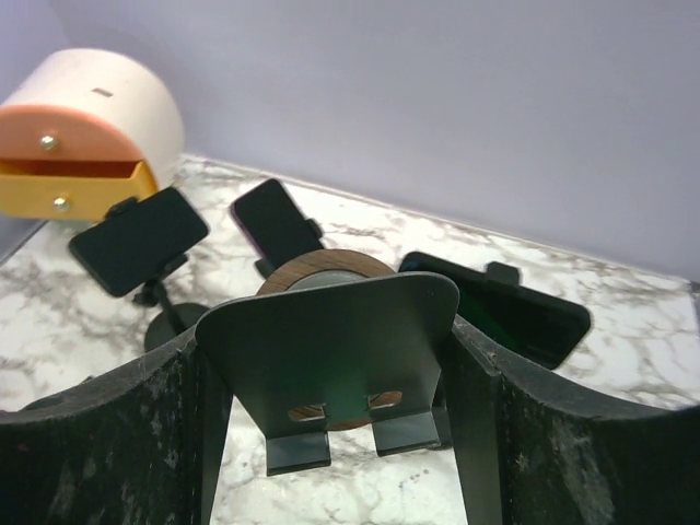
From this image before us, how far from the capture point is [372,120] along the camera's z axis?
70.0cm

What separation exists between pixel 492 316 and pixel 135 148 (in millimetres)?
527

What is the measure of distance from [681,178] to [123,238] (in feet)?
2.41

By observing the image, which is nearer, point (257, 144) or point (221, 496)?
point (221, 496)

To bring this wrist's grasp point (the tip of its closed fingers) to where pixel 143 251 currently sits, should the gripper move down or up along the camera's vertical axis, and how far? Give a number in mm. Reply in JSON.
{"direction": "up", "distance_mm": 35}

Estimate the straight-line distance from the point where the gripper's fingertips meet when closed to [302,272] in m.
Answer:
0.02

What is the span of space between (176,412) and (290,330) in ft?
0.11

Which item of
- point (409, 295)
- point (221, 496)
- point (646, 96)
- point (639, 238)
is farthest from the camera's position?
point (639, 238)

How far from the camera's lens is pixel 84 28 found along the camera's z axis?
739mm

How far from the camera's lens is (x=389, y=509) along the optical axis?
0.50m

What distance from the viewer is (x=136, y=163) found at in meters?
0.61

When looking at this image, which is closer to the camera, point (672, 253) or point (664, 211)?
point (664, 211)

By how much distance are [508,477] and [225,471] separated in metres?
0.52

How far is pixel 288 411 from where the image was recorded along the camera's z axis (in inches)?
6.03

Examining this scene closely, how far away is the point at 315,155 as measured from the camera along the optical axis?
2.616 ft

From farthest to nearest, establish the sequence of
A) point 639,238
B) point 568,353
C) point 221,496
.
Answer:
point 639,238, point 221,496, point 568,353

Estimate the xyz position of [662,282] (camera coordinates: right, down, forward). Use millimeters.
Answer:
(530, 29, 727)

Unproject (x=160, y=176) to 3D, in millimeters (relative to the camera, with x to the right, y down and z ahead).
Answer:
(-300, -138, 661)

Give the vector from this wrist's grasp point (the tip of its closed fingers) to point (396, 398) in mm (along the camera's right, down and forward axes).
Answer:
(22, 30, 11)

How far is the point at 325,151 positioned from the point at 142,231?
0.41m

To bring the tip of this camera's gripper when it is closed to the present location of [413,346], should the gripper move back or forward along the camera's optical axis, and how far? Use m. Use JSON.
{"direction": "back", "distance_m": 0.021}

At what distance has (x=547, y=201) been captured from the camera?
2.334 ft

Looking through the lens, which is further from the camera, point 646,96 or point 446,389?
point 646,96

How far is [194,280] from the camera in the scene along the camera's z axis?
0.69 m

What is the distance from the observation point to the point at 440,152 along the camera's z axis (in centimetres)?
70.5

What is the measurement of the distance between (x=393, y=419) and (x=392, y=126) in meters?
0.60

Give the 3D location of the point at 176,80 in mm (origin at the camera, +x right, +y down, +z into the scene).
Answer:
(-317, -332, 762)
